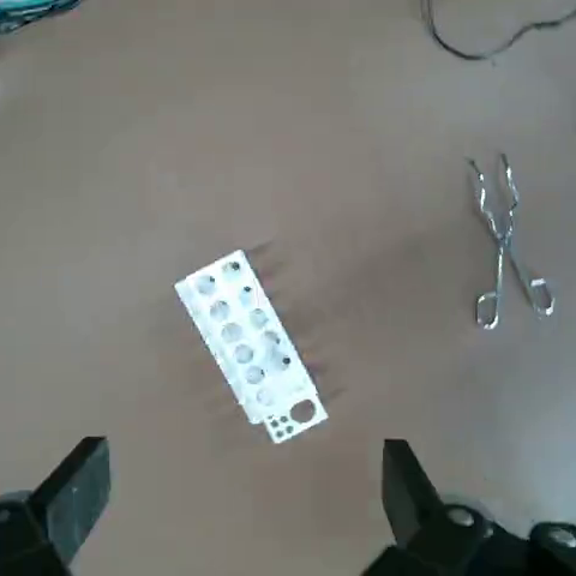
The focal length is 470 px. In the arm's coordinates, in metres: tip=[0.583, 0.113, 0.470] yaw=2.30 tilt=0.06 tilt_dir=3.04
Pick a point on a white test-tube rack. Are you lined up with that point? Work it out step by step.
White test-tube rack: pixel (250, 348)
Spot straight below the gripper: (257, 311)
Gap right in the image ≈ -0.009 m
Gap up in the image ≈ -0.043 m
Image right, in the arm's axes = (cos(yaw), sin(yaw)) = (cos(2.30), sin(2.30)) = (-0.666, 0.746)
Image up, in the arm's axes = (-sin(yaw), cos(yaw)) = (-0.746, -0.666)
Move = gap right × image right + gap up × image up = -0.009 × (-0.666, 0.746) + (-0.043) × (-0.746, -0.666) = (0.038, 0.022) m
Target = tip + move = (0.583, 0.113) + (0.038, 0.022) = (0.621, 0.135) m
Distance to move = √(0.038² + 0.022²) = 0.044 m
Lined up (within 0.02 m)? 0.044 ≥ 0.02, so no
